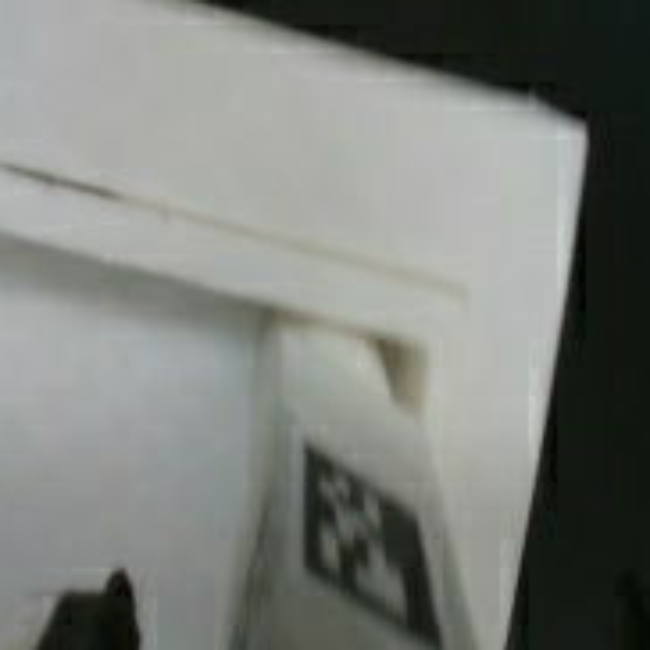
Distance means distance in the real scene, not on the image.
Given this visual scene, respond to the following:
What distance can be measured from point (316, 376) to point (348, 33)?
0.164 ft

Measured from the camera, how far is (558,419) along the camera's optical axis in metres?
0.153

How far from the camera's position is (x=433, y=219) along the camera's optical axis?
0.112m

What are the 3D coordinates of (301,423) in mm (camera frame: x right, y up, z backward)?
(-4, -9, -95)

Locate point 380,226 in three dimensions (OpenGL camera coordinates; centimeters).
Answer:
(1.1, 1.1, -11.1)

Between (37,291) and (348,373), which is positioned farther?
(37,291)

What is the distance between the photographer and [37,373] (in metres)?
0.141

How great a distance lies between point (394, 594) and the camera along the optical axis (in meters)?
0.078

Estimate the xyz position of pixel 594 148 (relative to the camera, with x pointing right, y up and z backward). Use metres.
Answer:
(0.067, 0.025, -0.140)

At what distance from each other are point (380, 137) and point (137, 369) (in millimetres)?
72

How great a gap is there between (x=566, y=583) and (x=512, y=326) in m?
0.070

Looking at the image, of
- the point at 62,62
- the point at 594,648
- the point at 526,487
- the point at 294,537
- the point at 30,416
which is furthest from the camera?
the point at 594,648

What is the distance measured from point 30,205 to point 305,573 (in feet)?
0.228

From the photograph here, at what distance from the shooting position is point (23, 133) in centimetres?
10.5

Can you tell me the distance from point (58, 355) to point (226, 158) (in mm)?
62

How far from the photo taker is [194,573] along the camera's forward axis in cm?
15.4

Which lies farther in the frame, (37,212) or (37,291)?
(37,291)

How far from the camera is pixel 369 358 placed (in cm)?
12.0

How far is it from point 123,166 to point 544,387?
8.9cm

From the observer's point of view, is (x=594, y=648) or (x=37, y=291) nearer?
(x=37, y=291)

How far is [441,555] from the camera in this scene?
0.296 feet

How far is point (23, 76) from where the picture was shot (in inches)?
4.05

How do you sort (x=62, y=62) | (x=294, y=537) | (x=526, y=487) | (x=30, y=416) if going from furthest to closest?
(x=30, y=416), (x=526, y=487), (x=62, y=62), (x=294, y=537)
